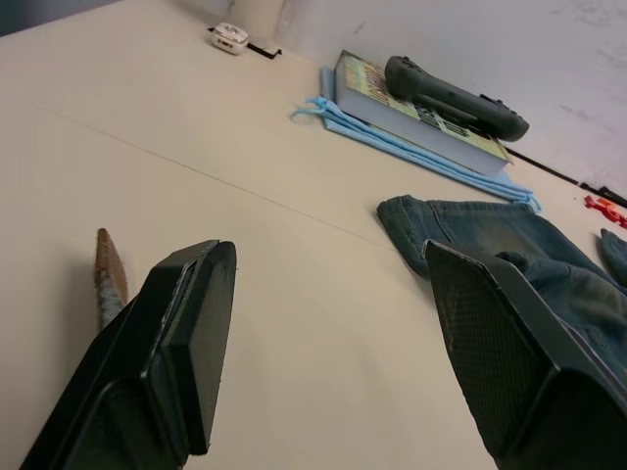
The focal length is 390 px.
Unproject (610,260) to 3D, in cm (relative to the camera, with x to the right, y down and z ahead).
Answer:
(35.4, 3.0, 44.5)

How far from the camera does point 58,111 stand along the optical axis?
0.24m

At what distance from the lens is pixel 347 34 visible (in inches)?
22.89

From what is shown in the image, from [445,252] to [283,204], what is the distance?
184 millimetres

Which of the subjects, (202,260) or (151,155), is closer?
(202,260)

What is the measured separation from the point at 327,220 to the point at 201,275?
202 millimetres

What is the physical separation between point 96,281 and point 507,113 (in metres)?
0.55

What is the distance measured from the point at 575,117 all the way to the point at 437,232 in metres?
0.53

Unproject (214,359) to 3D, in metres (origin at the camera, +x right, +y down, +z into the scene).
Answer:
(-0.018, 0.023, 0.072)

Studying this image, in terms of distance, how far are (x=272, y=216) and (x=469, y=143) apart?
32.1cm

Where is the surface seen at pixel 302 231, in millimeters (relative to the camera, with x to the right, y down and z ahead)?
(-5, -2, 250)

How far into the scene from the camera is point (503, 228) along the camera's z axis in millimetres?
376

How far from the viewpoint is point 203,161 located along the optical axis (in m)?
0.26

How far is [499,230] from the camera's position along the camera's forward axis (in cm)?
36.4

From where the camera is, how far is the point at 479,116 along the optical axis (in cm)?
51.3

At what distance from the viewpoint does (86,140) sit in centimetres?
23.6

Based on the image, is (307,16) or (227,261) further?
(307,16)

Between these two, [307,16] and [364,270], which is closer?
[364,270]

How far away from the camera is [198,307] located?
64mm

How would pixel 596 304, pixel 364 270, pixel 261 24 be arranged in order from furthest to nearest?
1. pixel 261 24
2. pixel 596 304
3. pixel 364 270

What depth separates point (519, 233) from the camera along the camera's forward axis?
39.1cm

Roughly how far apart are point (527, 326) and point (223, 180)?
224 mm

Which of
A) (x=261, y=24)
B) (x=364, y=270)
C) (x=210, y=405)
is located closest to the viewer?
(x=210, y=405)
